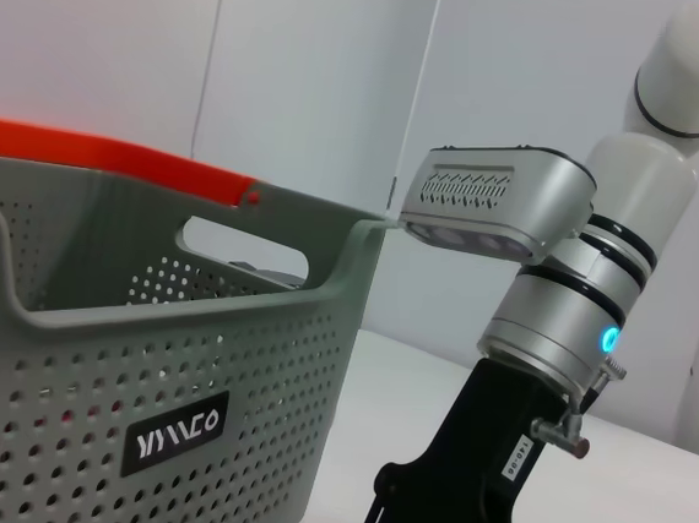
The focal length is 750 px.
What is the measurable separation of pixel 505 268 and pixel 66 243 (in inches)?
21.38

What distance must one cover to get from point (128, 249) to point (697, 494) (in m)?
0.538

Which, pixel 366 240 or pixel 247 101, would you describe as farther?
pixel 247 101

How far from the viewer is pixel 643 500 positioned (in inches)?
25.12

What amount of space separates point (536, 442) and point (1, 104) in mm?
383

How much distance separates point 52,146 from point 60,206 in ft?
0.138

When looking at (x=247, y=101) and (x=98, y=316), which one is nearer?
(x=98, y=316)

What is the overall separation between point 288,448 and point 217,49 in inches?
14.41

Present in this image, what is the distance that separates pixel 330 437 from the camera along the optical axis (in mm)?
606

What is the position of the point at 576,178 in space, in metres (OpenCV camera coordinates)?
(0.091, -0.034, 0.303)

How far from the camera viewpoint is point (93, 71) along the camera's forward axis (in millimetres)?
528

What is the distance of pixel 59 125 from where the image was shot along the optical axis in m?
0.515

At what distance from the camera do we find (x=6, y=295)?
0.691 feet

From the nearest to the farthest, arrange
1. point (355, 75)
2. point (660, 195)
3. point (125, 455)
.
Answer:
point (125, 455) → point (660, 195) → point (355, 75)

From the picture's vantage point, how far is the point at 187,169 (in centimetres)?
52.8

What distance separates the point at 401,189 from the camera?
0.953 metres

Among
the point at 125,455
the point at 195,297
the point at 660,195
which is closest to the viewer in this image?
the point at 125,455

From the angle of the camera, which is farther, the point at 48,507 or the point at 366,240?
the point at 366,240

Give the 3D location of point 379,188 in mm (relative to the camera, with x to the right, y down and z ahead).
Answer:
(37, -91, 921)

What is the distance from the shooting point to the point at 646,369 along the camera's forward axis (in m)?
0.851

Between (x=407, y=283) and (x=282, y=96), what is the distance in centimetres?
34.2

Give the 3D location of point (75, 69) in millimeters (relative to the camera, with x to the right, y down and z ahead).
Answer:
(-189, -133, 516)

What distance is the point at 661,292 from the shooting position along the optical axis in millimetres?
839
